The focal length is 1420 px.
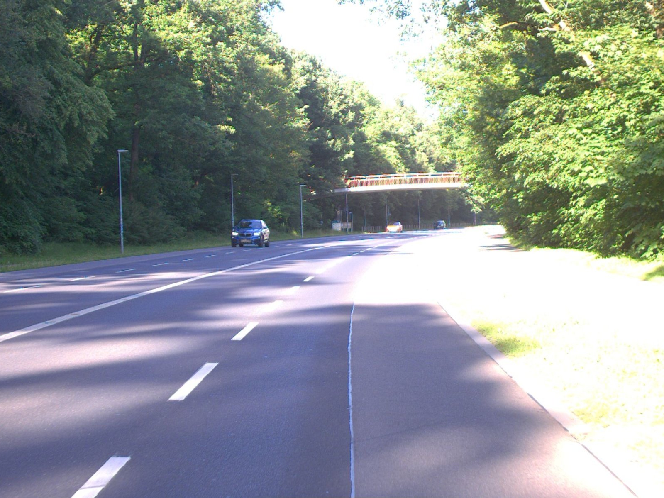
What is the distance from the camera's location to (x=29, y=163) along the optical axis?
61088 millimetres

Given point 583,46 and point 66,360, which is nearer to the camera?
point 66,360

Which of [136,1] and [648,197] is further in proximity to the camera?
[136,1]

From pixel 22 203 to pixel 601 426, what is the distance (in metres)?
53.6

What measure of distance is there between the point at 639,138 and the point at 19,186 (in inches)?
1184

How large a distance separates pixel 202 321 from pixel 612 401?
10.5m

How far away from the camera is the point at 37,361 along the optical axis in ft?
50.5

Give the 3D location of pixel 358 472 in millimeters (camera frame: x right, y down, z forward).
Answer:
(163, 1377, 8804)

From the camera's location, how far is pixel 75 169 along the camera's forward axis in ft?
250

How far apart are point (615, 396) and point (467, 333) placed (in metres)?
7.57

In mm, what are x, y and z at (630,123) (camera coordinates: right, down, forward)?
(7894, -3301, 37510)

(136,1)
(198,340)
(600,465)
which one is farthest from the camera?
(136,1)

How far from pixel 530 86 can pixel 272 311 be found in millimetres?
36980

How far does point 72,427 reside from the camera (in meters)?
10.7

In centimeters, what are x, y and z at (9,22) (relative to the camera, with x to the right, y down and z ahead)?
(-1236, -861, 5459)

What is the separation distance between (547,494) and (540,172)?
4629cm

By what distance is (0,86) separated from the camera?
177ft

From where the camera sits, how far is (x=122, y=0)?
6754 cm

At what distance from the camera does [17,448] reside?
9.70 m

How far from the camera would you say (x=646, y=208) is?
142 feet

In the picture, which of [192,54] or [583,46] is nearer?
[583,46]

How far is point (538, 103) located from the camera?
50.4 meters

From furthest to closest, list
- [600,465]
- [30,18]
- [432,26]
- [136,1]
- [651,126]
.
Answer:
[136,1], [30,18], [432,26], [651,126], [600,465]
